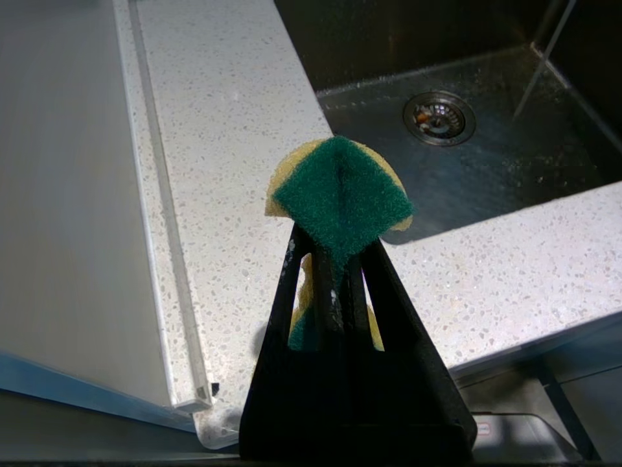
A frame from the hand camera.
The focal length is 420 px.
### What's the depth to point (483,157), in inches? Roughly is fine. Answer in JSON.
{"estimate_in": 26}

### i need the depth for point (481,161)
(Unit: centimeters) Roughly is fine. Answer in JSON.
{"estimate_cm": 67}

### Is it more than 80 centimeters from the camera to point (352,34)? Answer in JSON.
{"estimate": false}

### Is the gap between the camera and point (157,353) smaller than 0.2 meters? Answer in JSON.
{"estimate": false}

